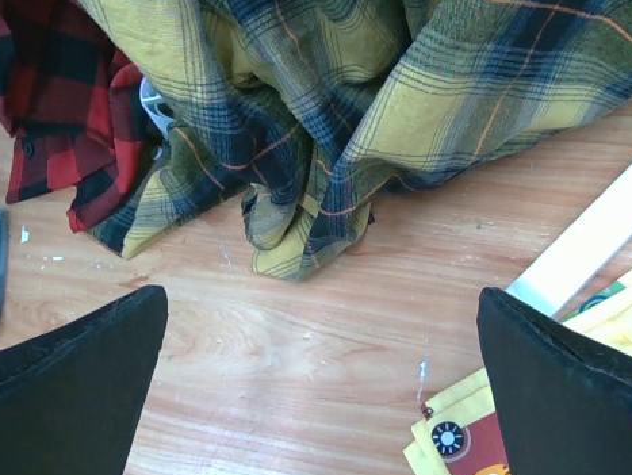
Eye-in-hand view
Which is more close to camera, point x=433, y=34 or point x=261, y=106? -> point x=433, y=34
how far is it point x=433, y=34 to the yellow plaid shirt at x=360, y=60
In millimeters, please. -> around 75 millimeters
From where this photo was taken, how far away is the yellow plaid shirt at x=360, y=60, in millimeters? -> around 293 millimeters
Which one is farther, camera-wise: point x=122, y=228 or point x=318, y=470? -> point x=122, y=228
